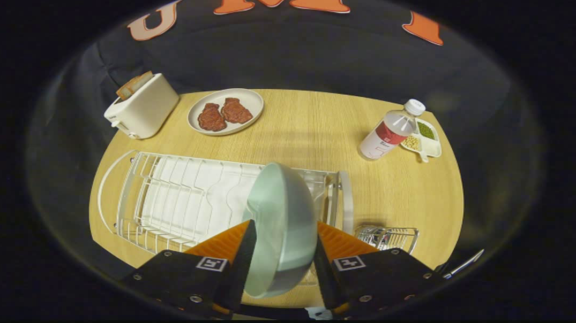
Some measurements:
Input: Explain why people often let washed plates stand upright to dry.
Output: Standing upright lets the water run off and air reach both sides, so they dry faster.
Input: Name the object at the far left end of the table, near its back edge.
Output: a white toaster
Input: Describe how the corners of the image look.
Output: dark, with heavy fisheye vignetting
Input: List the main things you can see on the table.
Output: toaster, plate of meat, bottle, divided dish, dish rack, wire holder
Input: Am I right that the dish rack near (170, 199) is closer to the camera than the surface at (391, 77), or not?
Output: Yes
